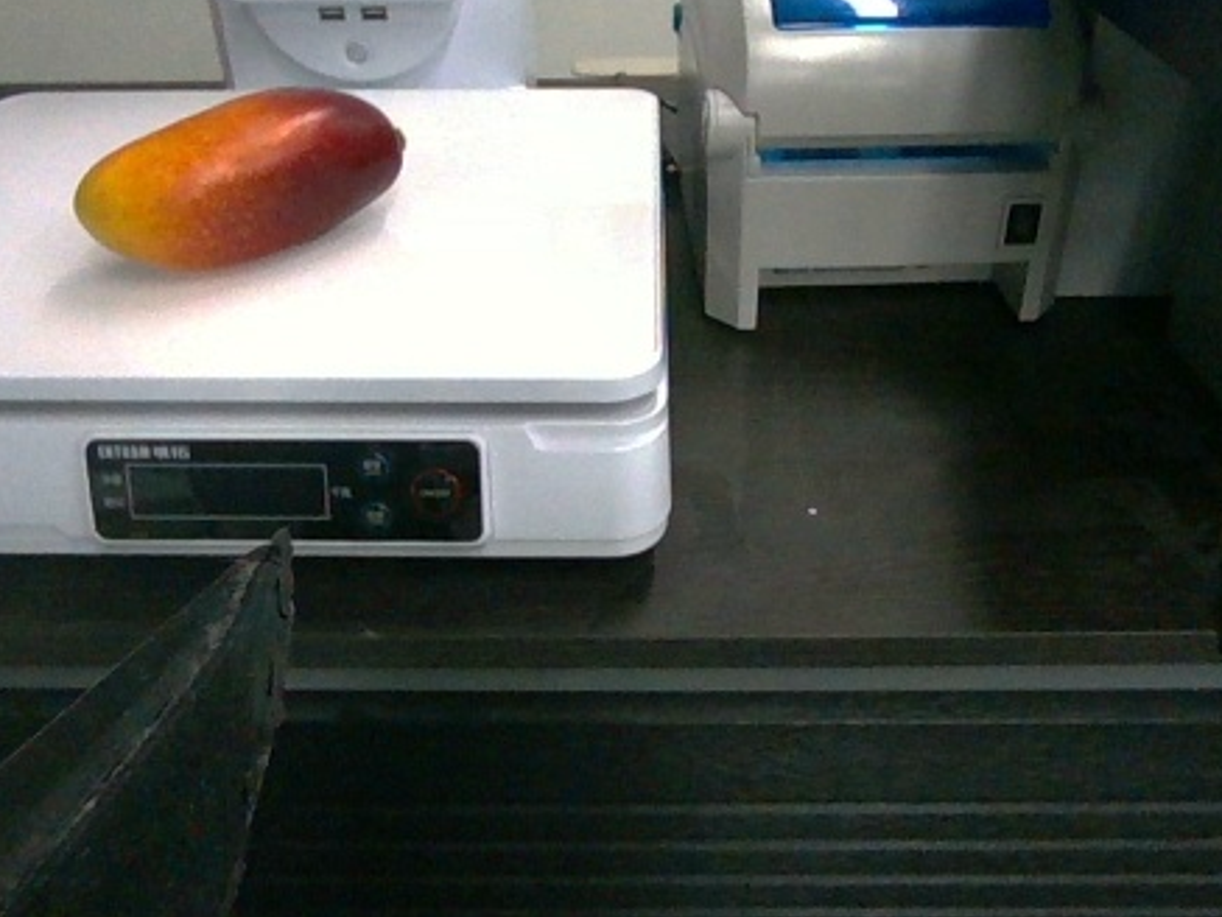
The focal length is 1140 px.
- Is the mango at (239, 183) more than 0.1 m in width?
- No.
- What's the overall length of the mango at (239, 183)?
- About 11.5 cm.
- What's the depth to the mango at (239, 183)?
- It's 40.3 cm away.
